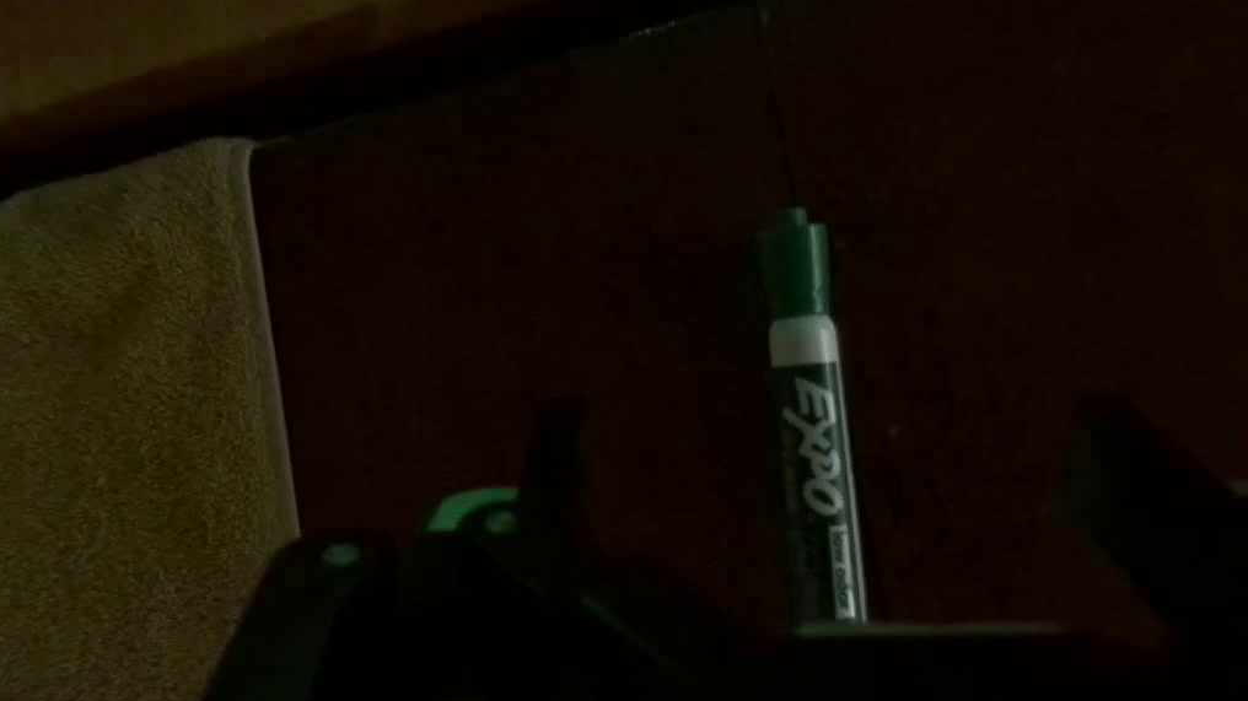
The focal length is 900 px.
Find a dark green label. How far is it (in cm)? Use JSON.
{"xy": [808, 392], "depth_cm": 22.0}
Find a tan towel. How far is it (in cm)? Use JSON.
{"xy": [82, 478], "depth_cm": 29.5}
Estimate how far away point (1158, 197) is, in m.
0.215
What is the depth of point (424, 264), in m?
0.273
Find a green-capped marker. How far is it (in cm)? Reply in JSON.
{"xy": [791, 244], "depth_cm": 22.5}
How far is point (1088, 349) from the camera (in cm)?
21.8
